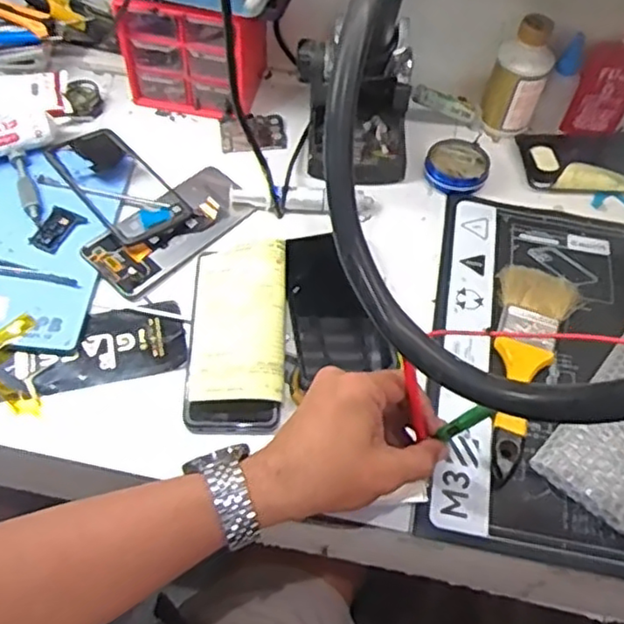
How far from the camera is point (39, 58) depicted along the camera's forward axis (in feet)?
2.356

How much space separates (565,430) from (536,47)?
1.199 ft

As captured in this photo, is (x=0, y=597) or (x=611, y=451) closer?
(x=0, y=597)

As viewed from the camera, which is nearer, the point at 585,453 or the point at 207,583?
the point at 585,453

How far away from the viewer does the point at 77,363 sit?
54.6 centimetres

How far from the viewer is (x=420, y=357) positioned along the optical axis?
0.337 meters

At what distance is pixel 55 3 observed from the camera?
2.336 feet

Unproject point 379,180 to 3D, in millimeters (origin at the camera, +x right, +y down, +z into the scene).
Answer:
(67, -131, 658)

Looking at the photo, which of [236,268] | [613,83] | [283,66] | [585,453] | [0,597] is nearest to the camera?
[0,597]

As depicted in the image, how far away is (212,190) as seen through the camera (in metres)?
0.636

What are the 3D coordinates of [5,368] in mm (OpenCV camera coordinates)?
(-251, 46, 541)

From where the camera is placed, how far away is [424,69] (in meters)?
0.705

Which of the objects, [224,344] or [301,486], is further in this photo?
[224,344]

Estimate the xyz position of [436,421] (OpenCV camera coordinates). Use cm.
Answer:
(8.9, 7.8, 47.1)

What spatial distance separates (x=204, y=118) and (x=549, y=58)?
0.352 m

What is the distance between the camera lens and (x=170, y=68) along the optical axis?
684mm

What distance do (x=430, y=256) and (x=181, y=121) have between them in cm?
30.2

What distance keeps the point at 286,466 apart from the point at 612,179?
45.4cm

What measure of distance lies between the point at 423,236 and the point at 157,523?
0.361 meters

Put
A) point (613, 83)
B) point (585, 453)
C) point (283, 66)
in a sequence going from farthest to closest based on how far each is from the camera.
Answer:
point (283, 66), point (613, 83), point (585, 453)

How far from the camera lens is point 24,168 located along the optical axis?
25.47 inches

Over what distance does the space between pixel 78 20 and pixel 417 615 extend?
1032 millimetres

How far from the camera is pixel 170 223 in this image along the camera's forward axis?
606mm
